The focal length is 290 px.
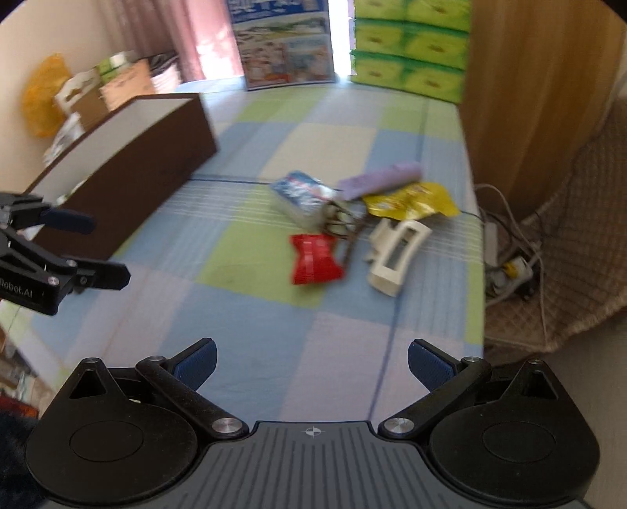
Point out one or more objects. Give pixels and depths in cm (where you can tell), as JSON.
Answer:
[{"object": "white plastic holder", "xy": [396, 257], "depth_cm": 29.9}, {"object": "purple tube", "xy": [378, 180], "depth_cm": 35.9}, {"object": "yellow packet", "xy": [412, 202], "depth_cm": 32.5}, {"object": "red packet", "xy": [316, 259], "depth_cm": 29.5}, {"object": "power strip", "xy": [510, 270], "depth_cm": 55.7}, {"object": "yellow bag", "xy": [43, 94]}]

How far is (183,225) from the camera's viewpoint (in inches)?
15.19

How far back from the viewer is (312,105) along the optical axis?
0.530 meters

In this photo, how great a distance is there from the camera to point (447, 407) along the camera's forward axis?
0.063 metres

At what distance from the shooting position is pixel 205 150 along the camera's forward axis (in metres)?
0.447

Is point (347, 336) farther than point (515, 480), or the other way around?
point (347, 336)

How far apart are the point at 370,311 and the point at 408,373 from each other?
7.3 centimetres

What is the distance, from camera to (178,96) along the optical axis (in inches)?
15.90

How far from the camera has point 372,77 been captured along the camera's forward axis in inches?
21.35

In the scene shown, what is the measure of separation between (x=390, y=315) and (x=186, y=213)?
312 mm

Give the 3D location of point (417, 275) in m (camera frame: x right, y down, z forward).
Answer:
(0.116, 0.004, 0.303)

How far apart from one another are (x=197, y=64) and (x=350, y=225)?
1729 millimetres

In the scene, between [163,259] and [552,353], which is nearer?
[163,259]

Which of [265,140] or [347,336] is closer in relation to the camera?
[347,336]

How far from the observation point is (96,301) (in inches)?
13.01

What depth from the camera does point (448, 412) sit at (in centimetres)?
6.3

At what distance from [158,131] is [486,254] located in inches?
27.01

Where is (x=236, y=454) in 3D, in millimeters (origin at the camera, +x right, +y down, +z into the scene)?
(-14, 35, 48)
